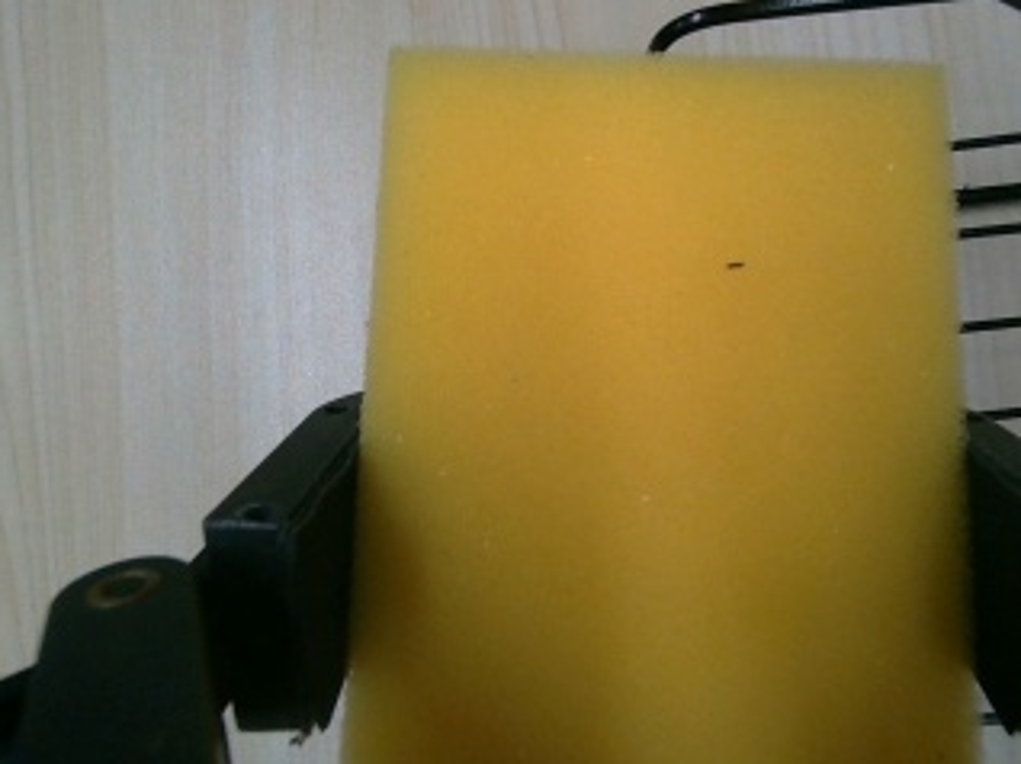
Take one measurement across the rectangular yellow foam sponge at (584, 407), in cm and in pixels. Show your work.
True size ≈ 6.7 cm
Edge pixels: (364, 407), (961, 407)
Apparent size = 961 − 364 = 597 px
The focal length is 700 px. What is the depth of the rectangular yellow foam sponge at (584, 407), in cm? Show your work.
Distance = focal length × true size / apparent size = 700 × 6.7 / 597 = 7.9 cm
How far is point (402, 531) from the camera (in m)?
0.08
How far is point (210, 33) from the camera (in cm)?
18.5
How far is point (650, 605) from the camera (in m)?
0.07
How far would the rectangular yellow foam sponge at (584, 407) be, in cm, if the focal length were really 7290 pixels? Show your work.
Distance = focal length × true size / apparent size = 7290 × 6.7 / 597 = 81.8 cm
